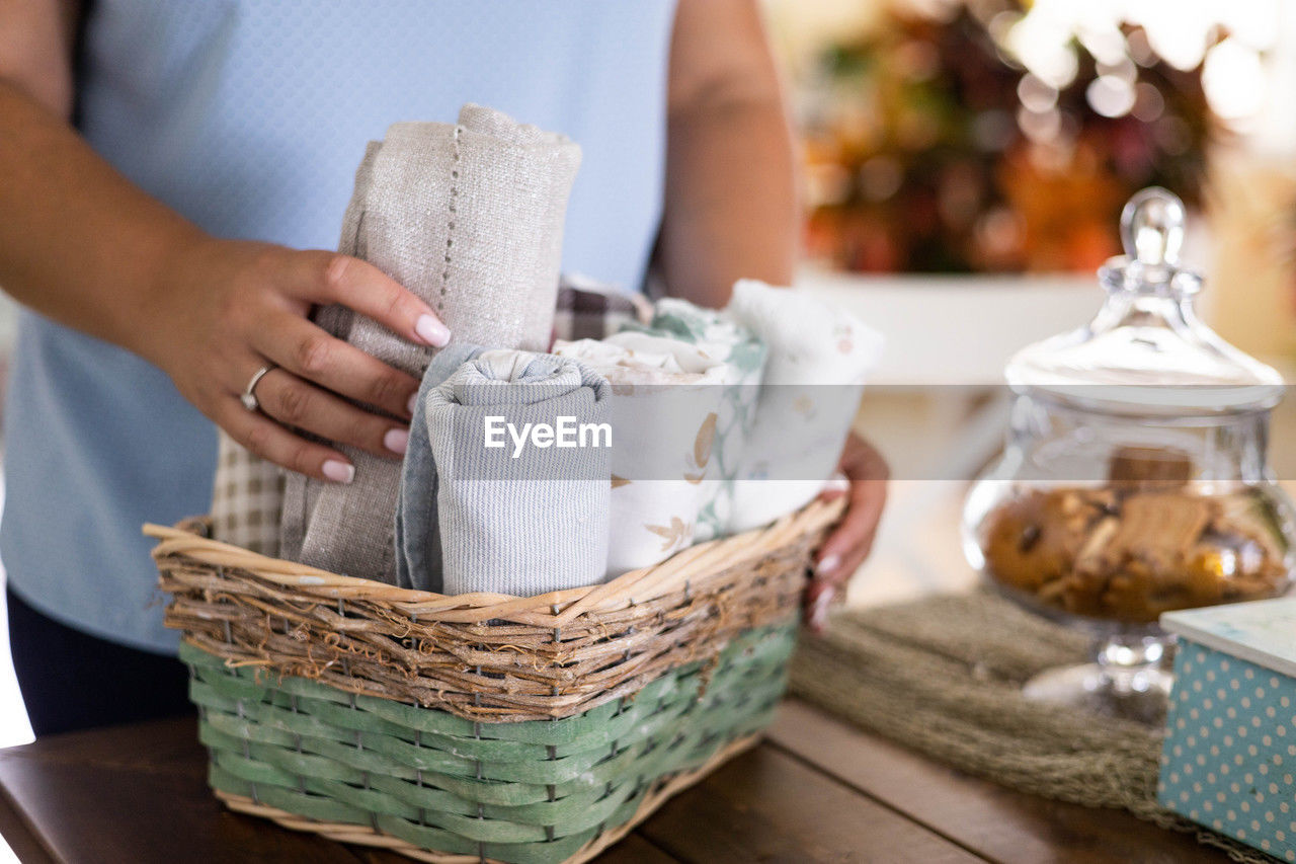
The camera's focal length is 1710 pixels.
- What's the distance to the wicker basket seen at (x=482, y=693) from the camera position? Measure in cm. Reply in plain English.
- Its depth is about 87.8 centimetres.
